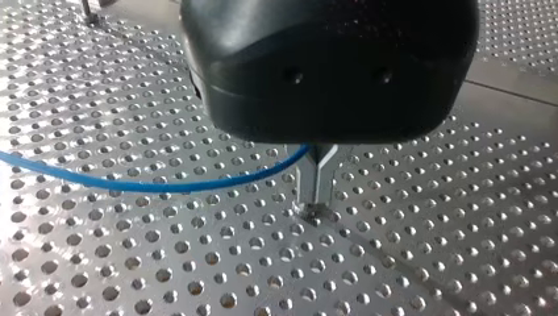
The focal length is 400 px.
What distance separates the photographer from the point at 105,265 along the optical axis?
0.754ft

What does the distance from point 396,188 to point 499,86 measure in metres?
0.199

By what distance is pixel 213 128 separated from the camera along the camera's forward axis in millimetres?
318

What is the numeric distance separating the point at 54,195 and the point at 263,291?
150mm

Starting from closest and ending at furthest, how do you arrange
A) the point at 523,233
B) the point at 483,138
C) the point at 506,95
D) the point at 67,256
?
the point at 67,256
the point at 523,233
the point at 483,138
the point at 506,95

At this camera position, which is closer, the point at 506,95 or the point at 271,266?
the point at 271,266

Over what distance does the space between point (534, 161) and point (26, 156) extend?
38.8cm

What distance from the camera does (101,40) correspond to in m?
0.391

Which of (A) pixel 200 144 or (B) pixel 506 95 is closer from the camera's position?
(A) pixel 200 144

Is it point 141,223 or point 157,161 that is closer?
point 141,223

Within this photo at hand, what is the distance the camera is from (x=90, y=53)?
373mm

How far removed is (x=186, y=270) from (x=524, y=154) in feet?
0.939

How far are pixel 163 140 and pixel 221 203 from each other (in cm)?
7.7

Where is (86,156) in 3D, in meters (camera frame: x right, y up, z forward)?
(-0.141, 0.008, 0.289)

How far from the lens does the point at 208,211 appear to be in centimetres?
26.2

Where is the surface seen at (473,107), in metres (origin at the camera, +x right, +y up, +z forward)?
(0.177, 0.055, 0.373)

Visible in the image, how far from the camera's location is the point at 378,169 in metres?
0.308

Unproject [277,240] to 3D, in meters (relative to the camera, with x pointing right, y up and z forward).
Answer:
(-0.003, -0.046, 0.252)

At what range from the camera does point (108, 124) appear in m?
0.310

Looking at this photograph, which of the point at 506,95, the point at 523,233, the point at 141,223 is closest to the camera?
the point at 141,223

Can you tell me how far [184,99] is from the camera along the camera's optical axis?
34.3 centimetres

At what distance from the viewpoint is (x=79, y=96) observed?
329 millimetres

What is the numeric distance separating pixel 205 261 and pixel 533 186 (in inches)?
9.88
